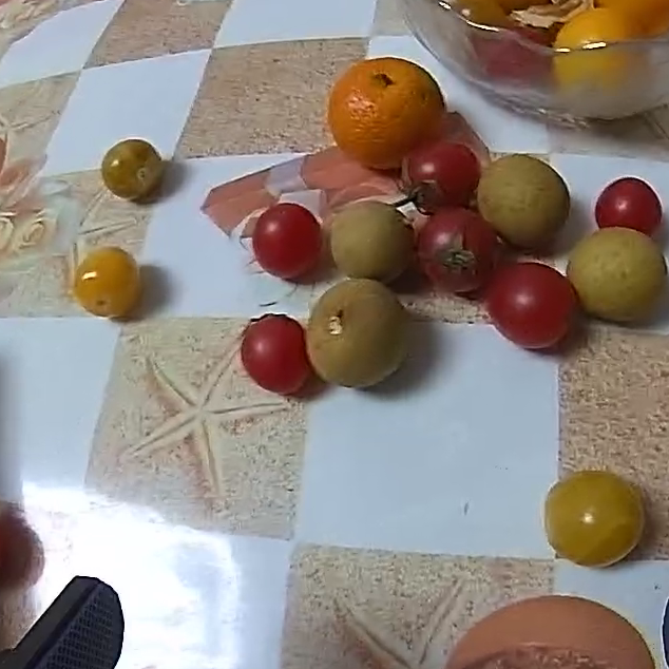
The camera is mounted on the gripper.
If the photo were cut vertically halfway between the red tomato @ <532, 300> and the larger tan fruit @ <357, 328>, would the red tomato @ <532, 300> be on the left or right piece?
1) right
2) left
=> 1)
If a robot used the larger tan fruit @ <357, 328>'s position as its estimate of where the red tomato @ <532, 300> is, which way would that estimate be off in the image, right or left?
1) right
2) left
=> 2)
